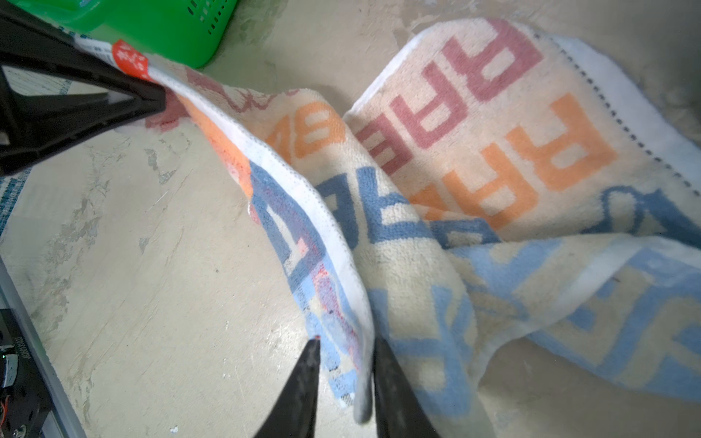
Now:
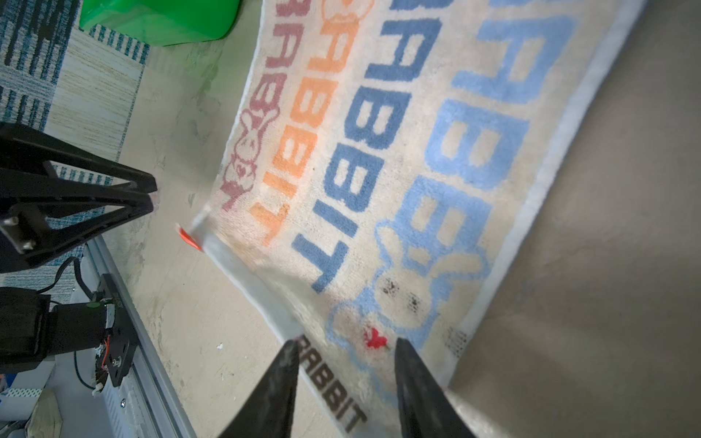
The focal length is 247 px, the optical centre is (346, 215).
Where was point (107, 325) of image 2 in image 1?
[6, 383]
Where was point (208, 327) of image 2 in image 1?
[159, 403]
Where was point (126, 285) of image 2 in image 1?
[36, 330]
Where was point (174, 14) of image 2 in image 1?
[145, 43]
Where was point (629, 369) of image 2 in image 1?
out of view
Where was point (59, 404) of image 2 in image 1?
out of view
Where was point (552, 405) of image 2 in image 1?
out of view
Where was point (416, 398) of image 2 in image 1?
on the gripper
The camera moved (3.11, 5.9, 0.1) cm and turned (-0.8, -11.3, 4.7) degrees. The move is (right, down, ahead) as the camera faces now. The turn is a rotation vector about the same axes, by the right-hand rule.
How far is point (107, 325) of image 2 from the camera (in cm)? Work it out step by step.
Same point in image 1: (6, 383)
Lens distortion: small, but non-square pixels can throw off triangulation
Estimated depth: about 37.1 cm
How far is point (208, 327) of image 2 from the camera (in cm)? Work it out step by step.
Same point in image 1: (159, 403)
Lens distortion: small, but non-square pixels can throw off triangulation
Estimated depth: about 24.3 cm
